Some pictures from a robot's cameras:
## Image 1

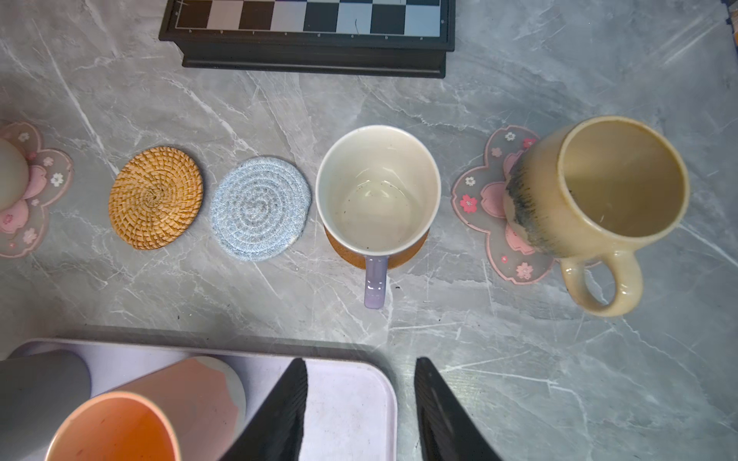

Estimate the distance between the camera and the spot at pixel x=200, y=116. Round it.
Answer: 30 centimetres.
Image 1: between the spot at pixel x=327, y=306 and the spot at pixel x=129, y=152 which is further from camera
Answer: The spot at pixel x=129, y=152.
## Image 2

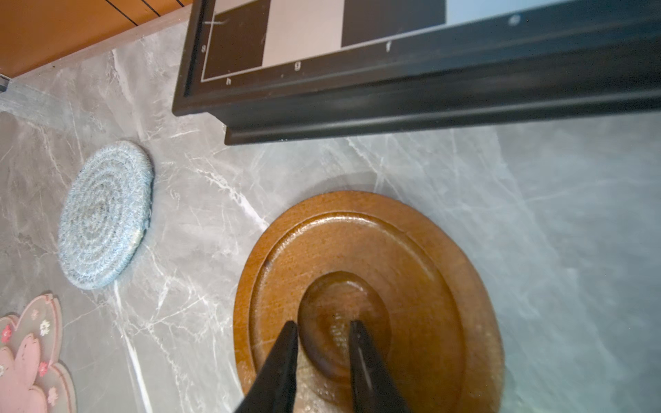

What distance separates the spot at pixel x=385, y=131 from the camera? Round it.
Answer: 11 centimetres.
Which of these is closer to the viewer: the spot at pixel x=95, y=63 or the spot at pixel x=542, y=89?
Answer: The spot at pixel x=542, y=89.
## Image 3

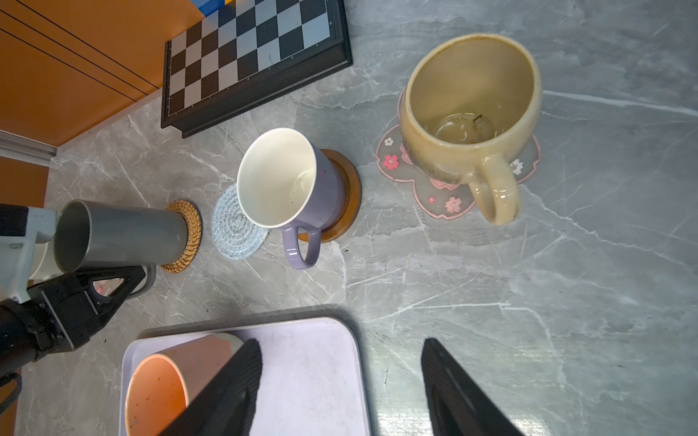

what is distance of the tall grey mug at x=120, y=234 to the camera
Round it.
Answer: 29 centimetres.
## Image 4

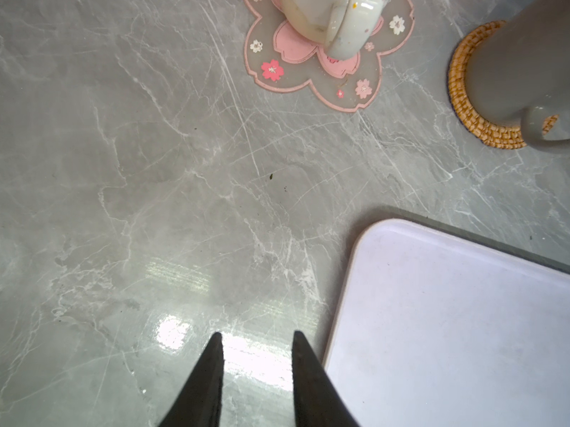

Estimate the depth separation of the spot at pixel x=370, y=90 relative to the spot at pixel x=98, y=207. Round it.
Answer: 4 centimetres.
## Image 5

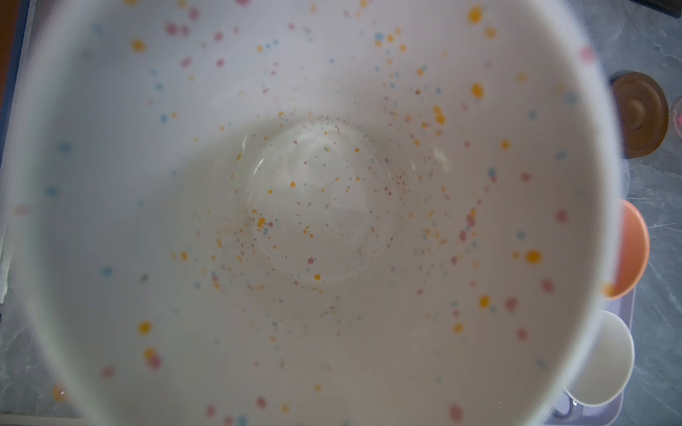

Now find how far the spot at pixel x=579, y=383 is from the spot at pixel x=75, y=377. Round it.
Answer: 39 centimetres.
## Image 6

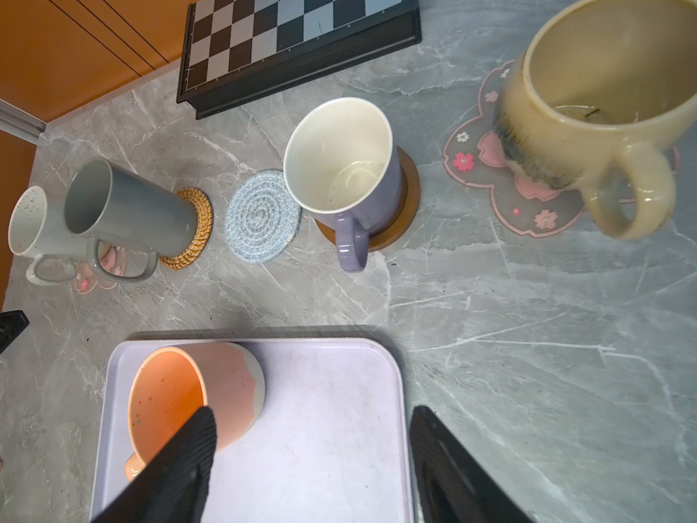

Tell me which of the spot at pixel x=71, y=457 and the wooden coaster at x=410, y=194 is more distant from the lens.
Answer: The spot at pixel x=71, y=457.
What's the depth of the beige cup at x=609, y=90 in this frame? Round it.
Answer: 24 centimetres.
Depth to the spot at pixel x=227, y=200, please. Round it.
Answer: 36 centimetres.
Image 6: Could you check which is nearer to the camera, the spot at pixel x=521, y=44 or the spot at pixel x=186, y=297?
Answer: The spot at pixel x=521, y=44.
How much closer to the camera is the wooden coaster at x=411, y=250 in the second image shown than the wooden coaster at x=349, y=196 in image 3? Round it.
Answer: 19 centimetres.
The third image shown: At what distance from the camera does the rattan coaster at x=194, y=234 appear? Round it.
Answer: 37 centimetres.
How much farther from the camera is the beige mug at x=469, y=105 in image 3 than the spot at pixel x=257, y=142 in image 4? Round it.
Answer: 4 centimetres.
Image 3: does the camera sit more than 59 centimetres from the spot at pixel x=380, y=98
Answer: Nope.
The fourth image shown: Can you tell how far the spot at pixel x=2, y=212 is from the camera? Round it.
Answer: 16 centimetres.
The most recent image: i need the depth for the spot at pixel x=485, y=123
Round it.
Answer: 28 centimetres.
